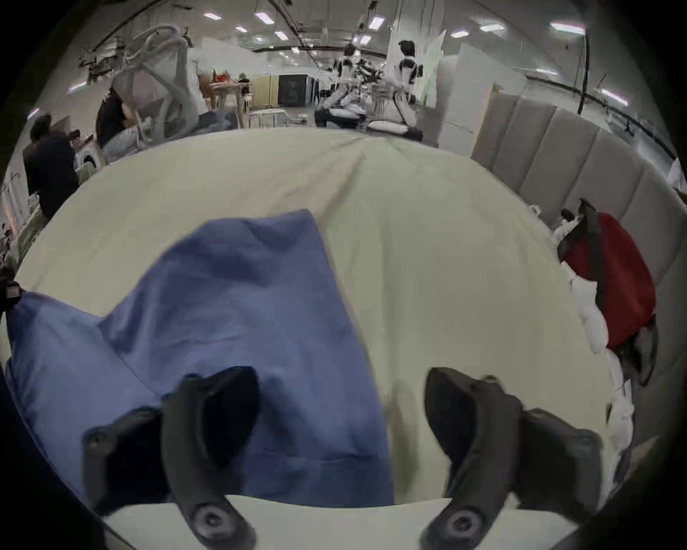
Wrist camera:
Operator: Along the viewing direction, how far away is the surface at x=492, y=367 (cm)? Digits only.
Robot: 11.7
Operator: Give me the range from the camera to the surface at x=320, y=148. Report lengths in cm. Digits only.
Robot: 39.1
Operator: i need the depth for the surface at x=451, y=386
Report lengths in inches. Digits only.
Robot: 2.8
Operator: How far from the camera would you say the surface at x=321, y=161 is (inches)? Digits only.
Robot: 12.9
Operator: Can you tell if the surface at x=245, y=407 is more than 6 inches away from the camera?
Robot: No
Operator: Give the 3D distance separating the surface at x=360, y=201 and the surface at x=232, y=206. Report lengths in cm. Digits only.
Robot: 15.5
